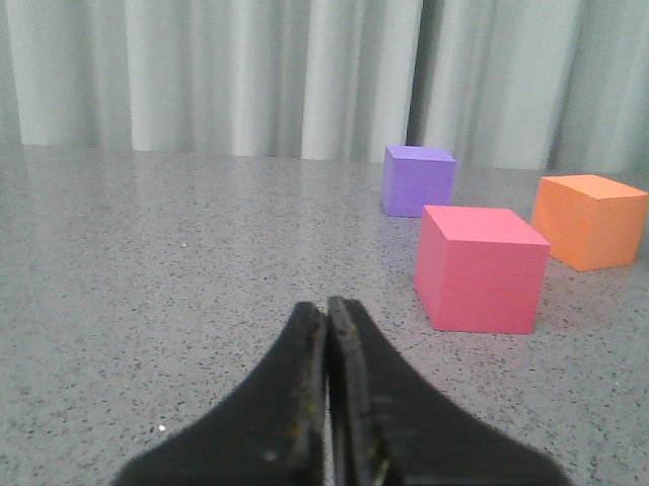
Using a camera frame where z increases straight out from the lens, is the z value of the purple cube @ 418,172 larger than that of the pinkish-red cube @ 481,257?
Yes
To tow the pinkish-red cube @ 481,257 toward the nearer side edge of the picture, do you pull it left?
No
If the camera faces along -z, as in OpenGL, which would have the larger z coordinate, the purple cube @ 418,172 or the pinkish-red cube @ 481,257?
The pinkish-red cube
If I drag the orange cube @ 589,215 straight away from the pinkish-red cube @ 481,257, which way does it move in the image, left or right?
Right
Suppose something hits the orange cube @ 589,215 on the side opposite the purple cube @ 418,172. Does the orange cube @ 589,215 move left or right in the image?
Left
